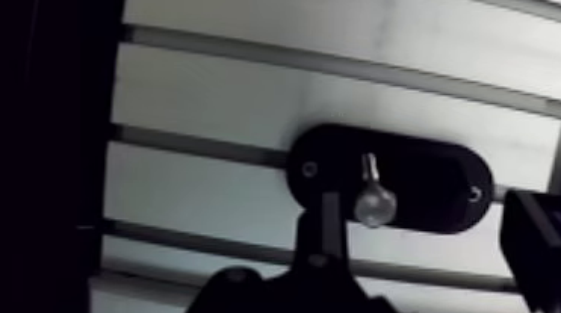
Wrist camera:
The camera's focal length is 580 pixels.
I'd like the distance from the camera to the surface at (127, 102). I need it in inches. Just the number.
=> 11.0
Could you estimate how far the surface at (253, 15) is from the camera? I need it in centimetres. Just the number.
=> 27.2
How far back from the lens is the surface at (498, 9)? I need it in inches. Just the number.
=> 10.5
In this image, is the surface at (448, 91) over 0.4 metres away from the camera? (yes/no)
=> No.
